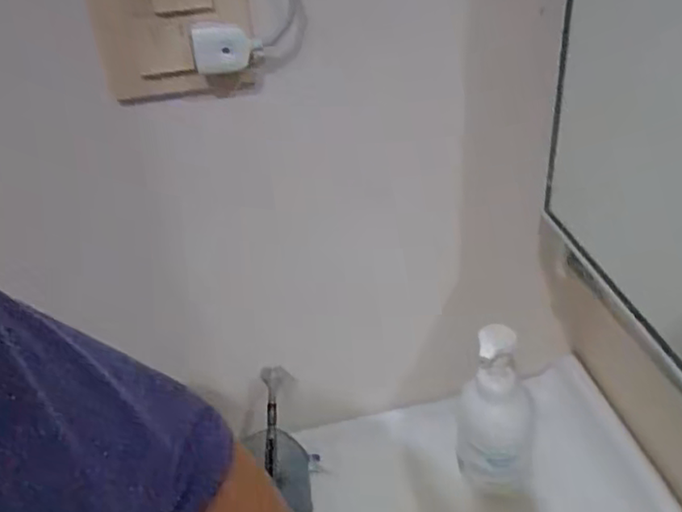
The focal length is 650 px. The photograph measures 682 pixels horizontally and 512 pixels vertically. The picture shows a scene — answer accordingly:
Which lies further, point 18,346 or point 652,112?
point 652,112

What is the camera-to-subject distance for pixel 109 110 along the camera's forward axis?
512 mm

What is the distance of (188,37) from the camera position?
485mm

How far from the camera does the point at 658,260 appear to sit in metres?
1.082

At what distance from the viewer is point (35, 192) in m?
0.529

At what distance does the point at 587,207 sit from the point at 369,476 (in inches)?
22.88

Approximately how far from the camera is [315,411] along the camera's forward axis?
2.435 feet

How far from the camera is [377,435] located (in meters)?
0.739

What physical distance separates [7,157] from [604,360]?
0.645 metres

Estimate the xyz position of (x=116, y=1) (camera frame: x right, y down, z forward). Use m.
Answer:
(-0.162, -0.184, 0.469)

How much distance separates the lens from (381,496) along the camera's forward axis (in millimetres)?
705

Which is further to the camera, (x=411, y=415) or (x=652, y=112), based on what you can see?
(x=652, y=112)

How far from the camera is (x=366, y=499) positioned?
0.706 meters

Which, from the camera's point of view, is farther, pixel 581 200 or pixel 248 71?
pixel 581 200

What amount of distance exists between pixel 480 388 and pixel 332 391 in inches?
7.12

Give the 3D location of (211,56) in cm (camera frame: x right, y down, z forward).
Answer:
(-9.9, -15.2, 49.5)

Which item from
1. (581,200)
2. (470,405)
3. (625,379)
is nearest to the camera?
(470,405)

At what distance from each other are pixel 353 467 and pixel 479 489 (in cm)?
13.9

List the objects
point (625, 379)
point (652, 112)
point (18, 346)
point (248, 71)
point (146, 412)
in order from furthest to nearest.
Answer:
point (652, 112)
point (625, 379)
point (248, 71)
point (146, 412)
point (18, 346)

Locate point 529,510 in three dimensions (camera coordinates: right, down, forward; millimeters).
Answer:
(192, 258, 657)

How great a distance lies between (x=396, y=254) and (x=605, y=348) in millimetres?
265

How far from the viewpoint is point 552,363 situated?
31.20 inches
